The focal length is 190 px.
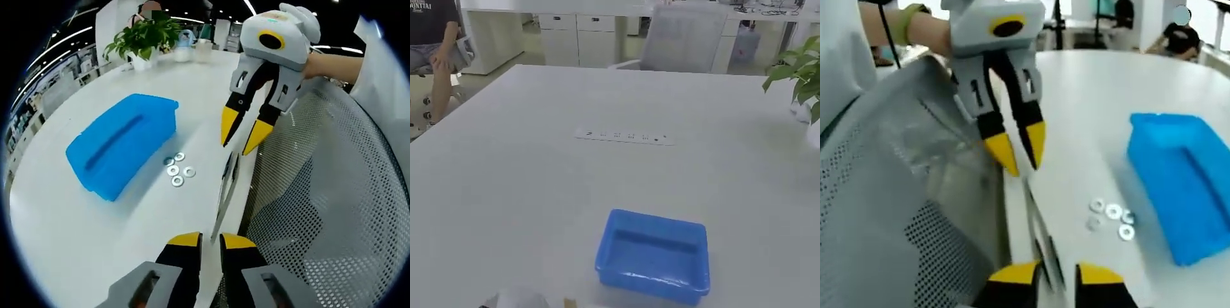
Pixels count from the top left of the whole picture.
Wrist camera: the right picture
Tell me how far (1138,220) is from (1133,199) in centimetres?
2.5

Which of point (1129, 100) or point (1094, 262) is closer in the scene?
point (1094, 262)

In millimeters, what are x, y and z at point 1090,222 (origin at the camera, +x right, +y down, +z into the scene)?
(59, 63, 162)

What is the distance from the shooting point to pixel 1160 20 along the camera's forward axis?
2.30 meters

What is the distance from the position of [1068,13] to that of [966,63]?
14.001 feet

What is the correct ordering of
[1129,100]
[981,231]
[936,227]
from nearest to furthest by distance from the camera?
[936,227] → [981,231] → [1129,100]

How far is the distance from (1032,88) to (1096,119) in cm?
14.3

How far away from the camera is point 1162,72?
1.530 feet

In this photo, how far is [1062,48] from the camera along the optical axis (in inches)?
34.14

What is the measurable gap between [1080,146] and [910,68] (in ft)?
0.77

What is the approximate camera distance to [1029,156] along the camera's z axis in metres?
0.20

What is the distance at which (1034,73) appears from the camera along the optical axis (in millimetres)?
181

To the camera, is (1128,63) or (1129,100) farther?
(1128,63)

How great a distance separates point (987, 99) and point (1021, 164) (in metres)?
0.09

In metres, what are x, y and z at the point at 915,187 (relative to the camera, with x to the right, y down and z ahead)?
(-0.118, 0.033, 0.179)

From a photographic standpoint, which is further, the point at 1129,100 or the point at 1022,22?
the point at 1129,100

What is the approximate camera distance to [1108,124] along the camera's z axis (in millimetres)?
270

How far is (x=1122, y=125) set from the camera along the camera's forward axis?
0.868ft

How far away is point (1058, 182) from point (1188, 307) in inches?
7.39

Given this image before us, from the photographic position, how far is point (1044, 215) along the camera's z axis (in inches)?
6.91

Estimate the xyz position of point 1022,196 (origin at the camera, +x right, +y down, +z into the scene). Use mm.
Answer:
(-3, 43, 197)

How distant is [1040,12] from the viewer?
4.82 inches

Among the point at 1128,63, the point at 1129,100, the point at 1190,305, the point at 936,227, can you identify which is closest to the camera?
the point at 1190,305
